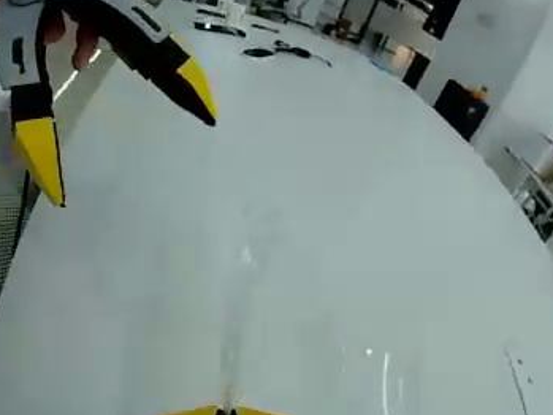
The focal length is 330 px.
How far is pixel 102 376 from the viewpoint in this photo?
0.18m

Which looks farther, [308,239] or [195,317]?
[308,239]

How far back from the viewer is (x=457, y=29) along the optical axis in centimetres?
233.6

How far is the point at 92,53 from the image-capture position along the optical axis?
7.75 inches

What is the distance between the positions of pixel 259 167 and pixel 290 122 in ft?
0.59

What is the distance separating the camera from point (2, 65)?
4.80 inches

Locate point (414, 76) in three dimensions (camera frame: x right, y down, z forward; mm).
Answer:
(1346, -1263, 2846)

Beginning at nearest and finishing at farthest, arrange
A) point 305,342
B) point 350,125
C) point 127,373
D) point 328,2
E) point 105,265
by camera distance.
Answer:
1. point 127,373
2. point 105,265
3. point 305,342
4. point 350,125
5. point 328,2

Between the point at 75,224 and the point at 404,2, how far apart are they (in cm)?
674.4

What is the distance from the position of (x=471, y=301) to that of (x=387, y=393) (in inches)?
9.69

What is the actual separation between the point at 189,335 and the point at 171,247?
84mm

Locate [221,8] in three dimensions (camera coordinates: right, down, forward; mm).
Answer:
(-195, -846, 1217)

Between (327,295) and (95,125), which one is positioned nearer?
(327,295)

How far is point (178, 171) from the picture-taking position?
0.36 m

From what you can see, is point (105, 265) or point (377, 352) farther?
point (377, 352)

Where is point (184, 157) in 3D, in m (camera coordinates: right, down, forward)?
(-0.107, -0.061, 0.384)

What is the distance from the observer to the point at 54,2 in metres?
0.15

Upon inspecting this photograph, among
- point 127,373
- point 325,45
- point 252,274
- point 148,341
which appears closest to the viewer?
point 127,373

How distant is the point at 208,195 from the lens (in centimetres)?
34.9

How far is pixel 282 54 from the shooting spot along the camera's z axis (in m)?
0.97

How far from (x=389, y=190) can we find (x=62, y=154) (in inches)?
18.78

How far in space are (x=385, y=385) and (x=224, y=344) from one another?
0.15 meters

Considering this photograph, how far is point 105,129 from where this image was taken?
371mm
